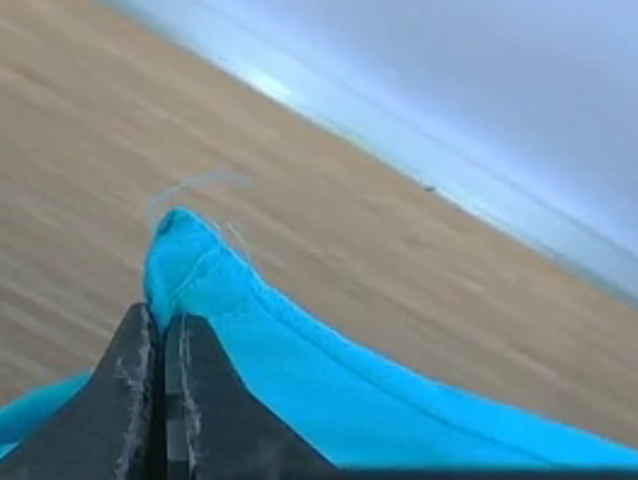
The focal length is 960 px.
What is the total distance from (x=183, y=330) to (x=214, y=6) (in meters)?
0.38

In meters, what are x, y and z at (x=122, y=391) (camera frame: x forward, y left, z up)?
(0.106, 0.022, -0.017)

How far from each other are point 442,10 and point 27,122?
195 millimetres

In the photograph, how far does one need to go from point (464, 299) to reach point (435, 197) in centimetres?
5.4

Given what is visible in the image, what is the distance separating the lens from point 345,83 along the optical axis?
1.668ft

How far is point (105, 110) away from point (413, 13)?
0.15 m

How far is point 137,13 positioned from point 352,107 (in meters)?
0.12

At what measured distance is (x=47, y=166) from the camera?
417 mm

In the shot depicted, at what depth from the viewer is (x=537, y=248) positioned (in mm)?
542

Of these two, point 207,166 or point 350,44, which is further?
point 350,44

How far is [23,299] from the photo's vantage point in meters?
0.40

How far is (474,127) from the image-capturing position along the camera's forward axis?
51.2cm

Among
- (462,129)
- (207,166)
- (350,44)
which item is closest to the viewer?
(207,166)

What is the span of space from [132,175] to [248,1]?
0.374 ft

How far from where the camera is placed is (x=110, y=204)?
0.43 metres

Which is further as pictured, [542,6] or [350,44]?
[350,44]

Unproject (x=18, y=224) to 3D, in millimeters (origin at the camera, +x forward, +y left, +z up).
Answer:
(405, 132, 7)

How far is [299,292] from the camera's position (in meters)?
0.46

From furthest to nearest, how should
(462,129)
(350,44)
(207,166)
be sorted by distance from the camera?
(462,129)
(350,44)
(207,166)

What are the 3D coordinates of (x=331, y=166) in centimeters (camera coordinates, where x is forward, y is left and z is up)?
(48.1, -0.5, 3.7)

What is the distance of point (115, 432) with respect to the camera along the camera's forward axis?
93mm

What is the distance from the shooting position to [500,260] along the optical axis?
51.1 centimetres
